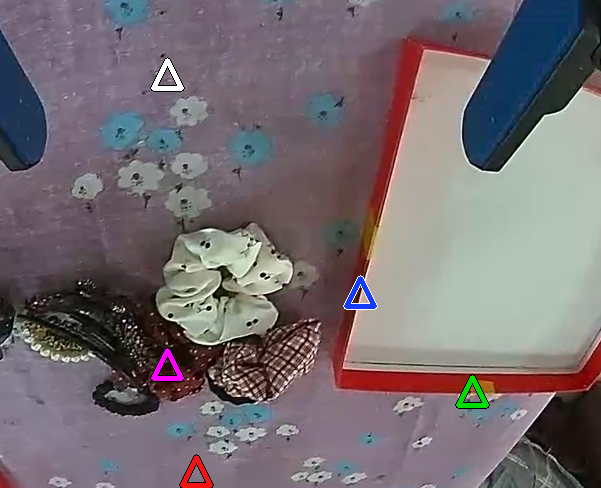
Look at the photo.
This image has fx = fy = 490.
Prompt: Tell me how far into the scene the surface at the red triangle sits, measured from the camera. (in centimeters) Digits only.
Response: 47.5

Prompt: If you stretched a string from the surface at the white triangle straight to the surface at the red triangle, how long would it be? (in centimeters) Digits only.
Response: 40.1

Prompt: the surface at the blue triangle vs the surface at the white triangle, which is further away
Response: surface at the blue triangle

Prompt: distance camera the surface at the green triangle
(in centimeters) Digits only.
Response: 39.8

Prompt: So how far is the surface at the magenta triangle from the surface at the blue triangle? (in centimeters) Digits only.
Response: 15.2

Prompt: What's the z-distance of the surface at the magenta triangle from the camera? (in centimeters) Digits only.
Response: 35.0

